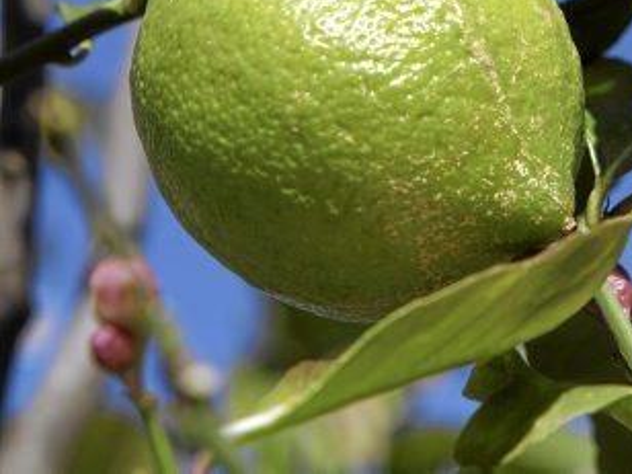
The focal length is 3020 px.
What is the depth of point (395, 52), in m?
0.476
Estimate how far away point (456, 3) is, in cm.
48.4
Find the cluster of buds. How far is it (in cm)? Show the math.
Location: (122, 312)
Opposite edges: (115, 372), (126, 257)
Span in the image = sqrt((126 - 115)^2 + (372 - 257)^2) = 116 px
Actual span ≈ 1.7 cm
Depth = focal length * actual span / span in the image = 3020 * 1.7 / 116 = 44.3 cm
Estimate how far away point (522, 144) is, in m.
0.482
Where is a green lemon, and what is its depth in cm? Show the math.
Location: (358, 99)
Opposite edges: (148, 13), (571, 185)
Span in the image = sqrt((571 - 148)^2 + (185 - 13)^2) = 457 px
Actual span ≈ 7.2 cm
Depth = focal length * actual span / span in the image = 3020 * 7.2 / 457 = 47.6 cm
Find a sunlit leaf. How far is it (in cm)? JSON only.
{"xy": [448, 329], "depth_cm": 44.2}
